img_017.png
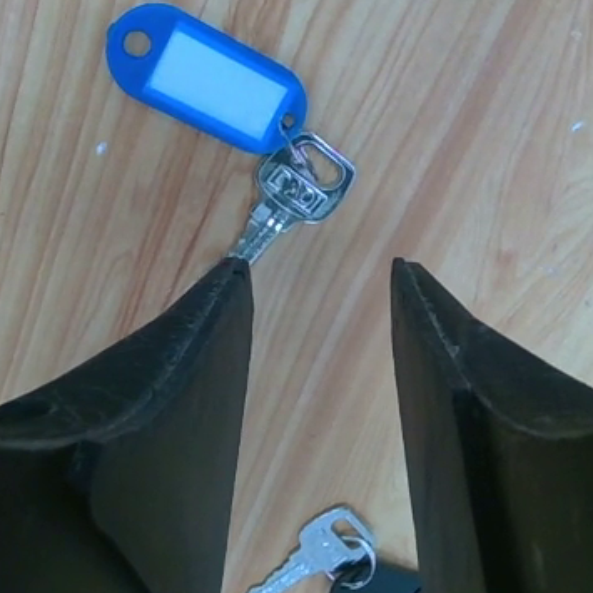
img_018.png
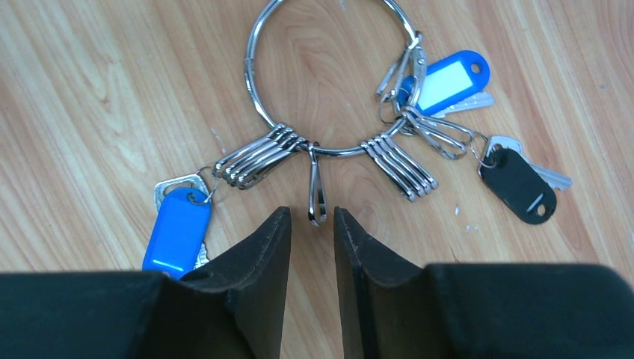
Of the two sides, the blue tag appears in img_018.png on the left.
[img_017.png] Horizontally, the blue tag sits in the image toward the left.
